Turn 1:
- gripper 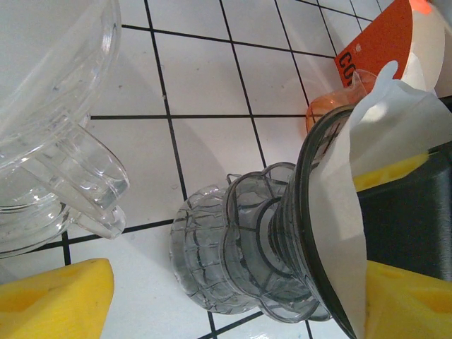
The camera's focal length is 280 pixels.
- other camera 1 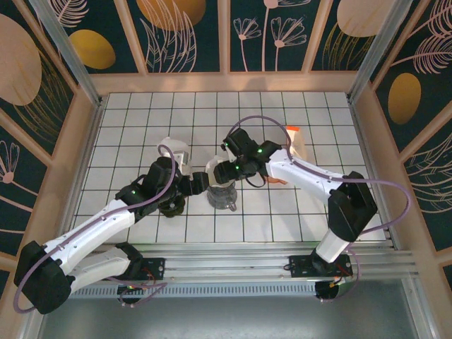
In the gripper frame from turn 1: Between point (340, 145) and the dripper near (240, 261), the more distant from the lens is the dripper near (240, 261).
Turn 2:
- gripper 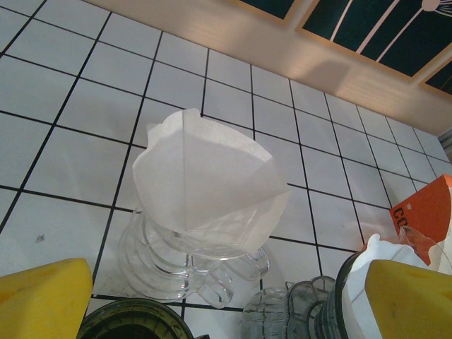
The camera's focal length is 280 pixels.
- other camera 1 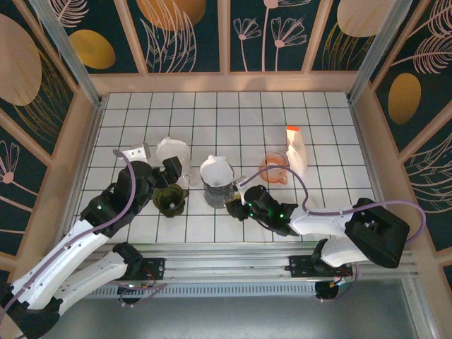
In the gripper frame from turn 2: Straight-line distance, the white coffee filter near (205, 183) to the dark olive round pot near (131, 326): 132 millimeters.
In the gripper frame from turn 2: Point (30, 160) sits 330 millimeters from the camera.
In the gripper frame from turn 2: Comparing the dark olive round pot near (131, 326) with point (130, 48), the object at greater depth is point (130, 48).
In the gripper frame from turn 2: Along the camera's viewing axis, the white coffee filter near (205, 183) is 230 millimeters out.
